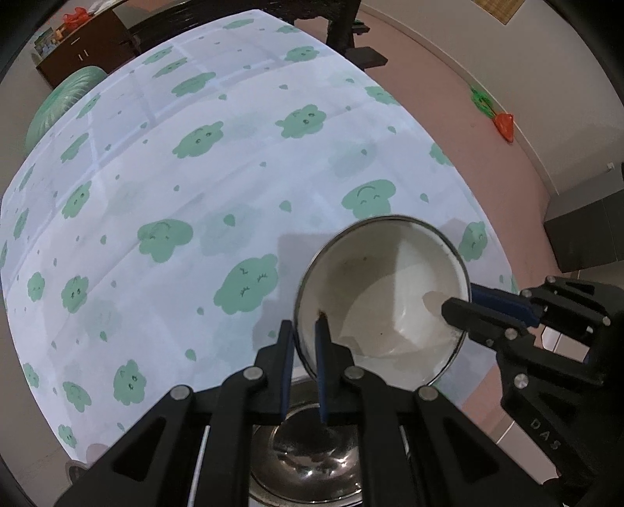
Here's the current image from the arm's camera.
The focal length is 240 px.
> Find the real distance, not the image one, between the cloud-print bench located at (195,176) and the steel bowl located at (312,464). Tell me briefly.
Roughly 0.327 m.
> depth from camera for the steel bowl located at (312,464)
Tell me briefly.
The steel bowl located at (312,464) sits about 0.176 m away.
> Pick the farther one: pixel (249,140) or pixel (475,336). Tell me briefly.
Pixel (249,140) sits farther back.
